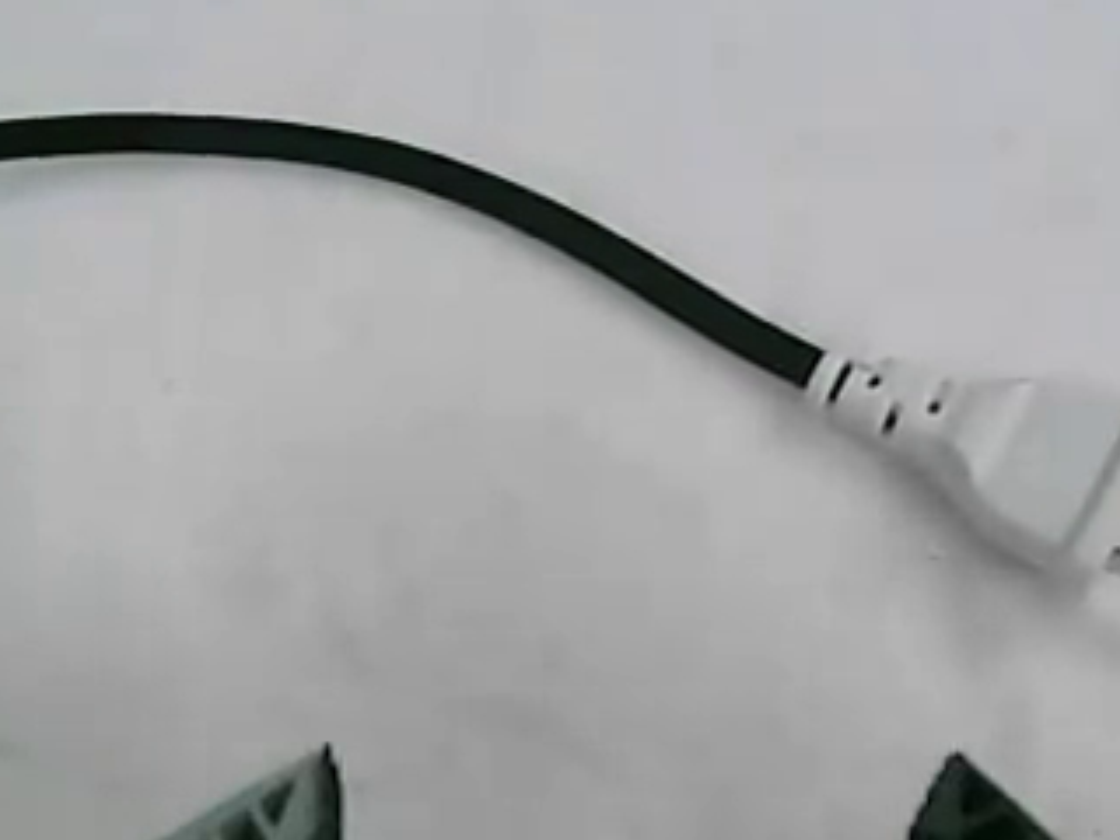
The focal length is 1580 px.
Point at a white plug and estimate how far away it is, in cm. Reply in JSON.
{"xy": [1048, 463], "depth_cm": 17.4}
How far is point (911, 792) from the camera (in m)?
0.176
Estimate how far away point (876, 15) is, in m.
0.207
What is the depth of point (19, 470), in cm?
21.0
